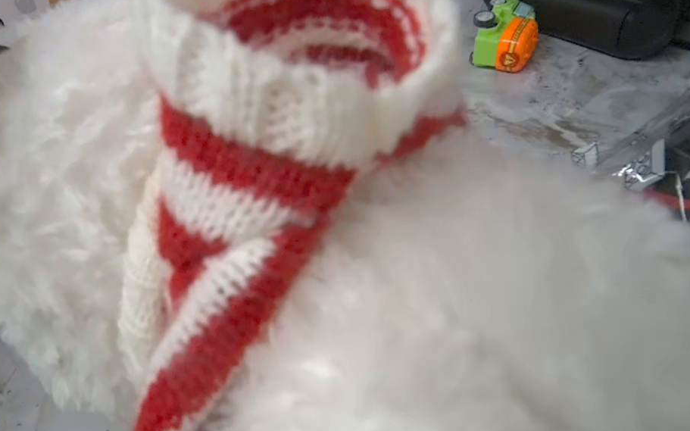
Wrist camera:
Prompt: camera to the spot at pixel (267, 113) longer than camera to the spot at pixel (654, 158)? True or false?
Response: False

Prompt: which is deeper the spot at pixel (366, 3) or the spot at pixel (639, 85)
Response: The spot at pixel (639, 85)

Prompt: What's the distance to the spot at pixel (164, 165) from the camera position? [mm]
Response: About 66 mm

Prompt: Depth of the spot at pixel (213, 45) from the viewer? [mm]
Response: About 56 mm

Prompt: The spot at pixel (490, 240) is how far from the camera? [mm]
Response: About 69 mm

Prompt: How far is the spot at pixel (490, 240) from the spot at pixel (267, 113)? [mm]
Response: About 32 mm

